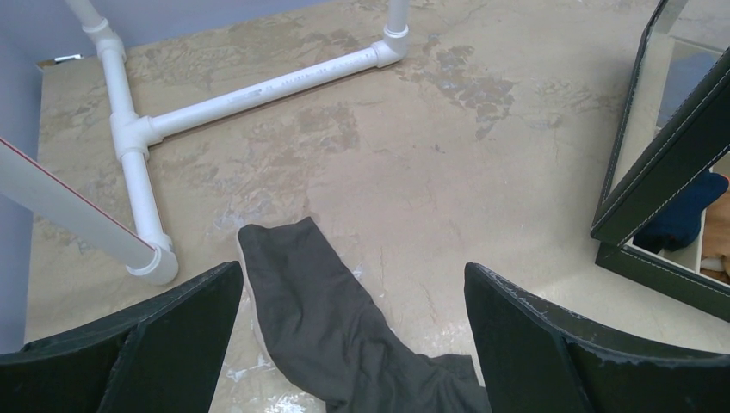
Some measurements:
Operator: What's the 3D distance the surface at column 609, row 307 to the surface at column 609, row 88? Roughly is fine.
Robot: 310 millimeters.
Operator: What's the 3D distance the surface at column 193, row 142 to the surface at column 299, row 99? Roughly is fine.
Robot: 147 millimeters.
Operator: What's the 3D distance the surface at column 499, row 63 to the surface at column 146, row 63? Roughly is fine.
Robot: 514 millimeters.
